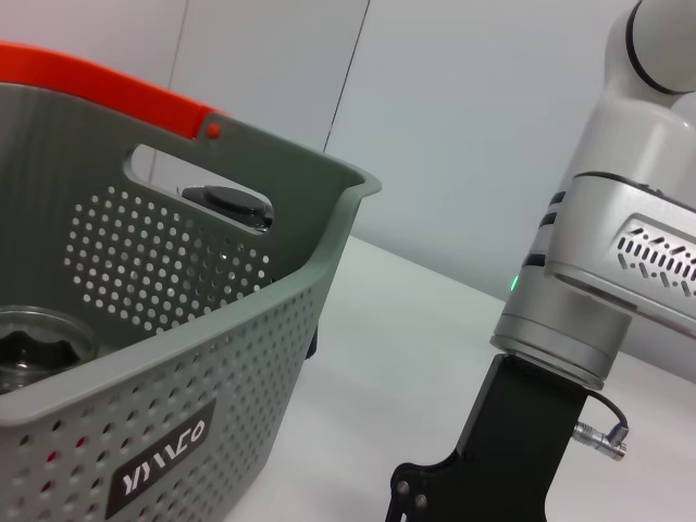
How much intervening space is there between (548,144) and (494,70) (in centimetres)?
12.1

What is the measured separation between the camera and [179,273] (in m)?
0.441

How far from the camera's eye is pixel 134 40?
548mm

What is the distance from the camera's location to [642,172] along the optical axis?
0.305m

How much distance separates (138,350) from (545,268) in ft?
0.640

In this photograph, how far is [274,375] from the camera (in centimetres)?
32.8

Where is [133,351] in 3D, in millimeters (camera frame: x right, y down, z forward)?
(-60, 25, 193)

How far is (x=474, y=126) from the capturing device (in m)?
0.903

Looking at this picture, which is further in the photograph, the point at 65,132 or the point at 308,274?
the point at 65,132

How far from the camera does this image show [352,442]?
467mm

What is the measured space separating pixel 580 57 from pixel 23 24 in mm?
654

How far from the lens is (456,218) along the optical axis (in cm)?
93.7

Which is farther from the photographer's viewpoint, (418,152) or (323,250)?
(418,152)

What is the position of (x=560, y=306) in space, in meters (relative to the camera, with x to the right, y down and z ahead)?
(0.101, 0.019, 0.306)

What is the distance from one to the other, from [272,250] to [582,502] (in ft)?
0.965

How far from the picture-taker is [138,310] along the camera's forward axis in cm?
45.6

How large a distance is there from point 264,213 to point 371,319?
219 mm

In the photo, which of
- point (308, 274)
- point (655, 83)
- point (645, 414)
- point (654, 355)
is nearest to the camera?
point (308, 274)

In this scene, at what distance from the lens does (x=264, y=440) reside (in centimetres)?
36.7

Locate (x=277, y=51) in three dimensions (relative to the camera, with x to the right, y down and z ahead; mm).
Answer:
(-72, -244, 761)

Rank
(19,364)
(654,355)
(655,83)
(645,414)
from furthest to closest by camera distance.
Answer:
1. (654,355)
2. (645,414)
3. (19,364)
4. (655,83)

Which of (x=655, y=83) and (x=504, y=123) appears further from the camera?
(x=504, y=123)

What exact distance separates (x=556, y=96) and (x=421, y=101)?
17.7cm
